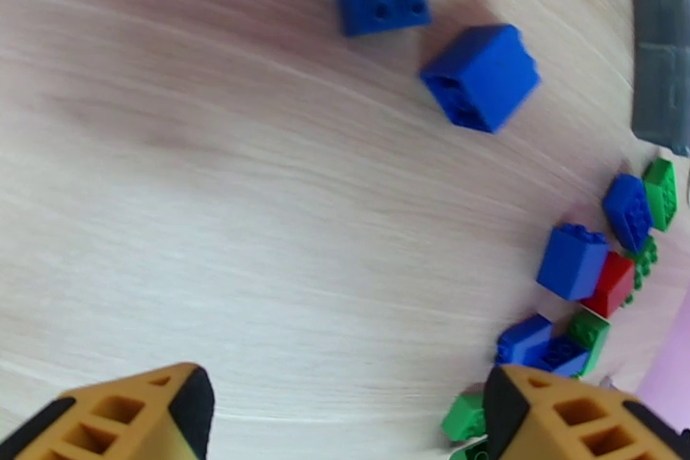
forward gap from fingertips along the tool axis to the blue brick at (480, 80): 9.6 centimeters
the blue brick at (480, 80) left/right from fingers: 5.2 centimeters to the right
tool tip to the red lego along axis: 12.6 centimeters
the blue brick at (480, 80) vertical misalignment, end effector frame: 5.4 centimeters up
the red lego lateral position vs fingertips: 20.1 centimeters to the right
